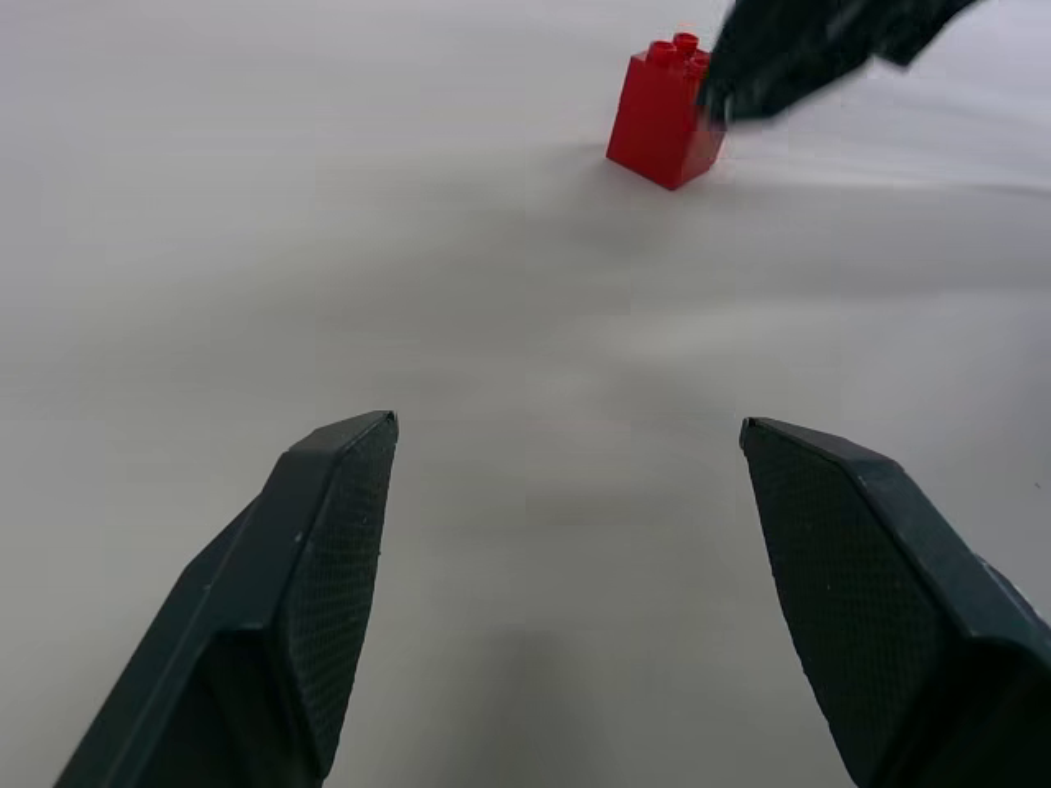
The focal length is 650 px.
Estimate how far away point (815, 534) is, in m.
0.078
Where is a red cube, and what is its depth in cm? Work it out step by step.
Pixel: (667, 117)
Endpoints: (655, 183), (692, 34)
Size in pixels = sqrt((692 - 655)^2 + (183 - 34)^2) = 154 px
True size: about 5.3 cm
Depth = focal length * true size / size in pixels = 650 * 5.3 / 154 = 22.4 cm
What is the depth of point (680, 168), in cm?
23.2
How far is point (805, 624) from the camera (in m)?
0.079
